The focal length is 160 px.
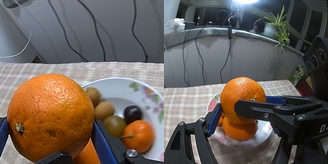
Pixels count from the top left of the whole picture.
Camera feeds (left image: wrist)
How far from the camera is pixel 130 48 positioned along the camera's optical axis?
0.46 meters

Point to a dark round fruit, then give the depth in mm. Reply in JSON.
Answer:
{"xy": [132, 113], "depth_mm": 182}

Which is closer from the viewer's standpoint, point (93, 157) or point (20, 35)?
point (93, 157)

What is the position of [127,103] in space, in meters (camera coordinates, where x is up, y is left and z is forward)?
(-0.028, -0.062, 0.204)

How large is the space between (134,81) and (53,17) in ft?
1.21

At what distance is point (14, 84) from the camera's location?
362 millimetres

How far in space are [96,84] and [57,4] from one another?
0.31 meters

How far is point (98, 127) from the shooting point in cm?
10.9

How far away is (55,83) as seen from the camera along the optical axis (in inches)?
4.22

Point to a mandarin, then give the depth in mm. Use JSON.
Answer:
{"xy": [138, 137], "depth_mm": 152}

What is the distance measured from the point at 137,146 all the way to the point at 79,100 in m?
0.10

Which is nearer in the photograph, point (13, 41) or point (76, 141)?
point (76, 141)

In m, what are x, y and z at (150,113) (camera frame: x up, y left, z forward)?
(-0.038, -0.086, 0.178)

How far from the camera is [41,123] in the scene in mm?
92

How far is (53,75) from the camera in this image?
0.12m

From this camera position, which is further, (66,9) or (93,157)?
(66,9)

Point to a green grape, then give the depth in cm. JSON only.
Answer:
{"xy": [114, 124], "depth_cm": 17.8}

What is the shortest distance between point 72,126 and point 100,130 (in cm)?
2.2

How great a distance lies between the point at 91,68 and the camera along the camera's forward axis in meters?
0.30

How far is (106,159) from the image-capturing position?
8.6cm
